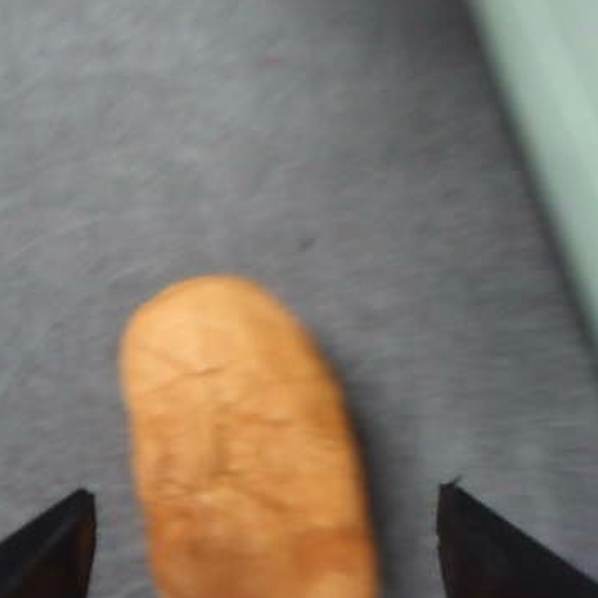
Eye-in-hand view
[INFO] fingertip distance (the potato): 4.3 cm.
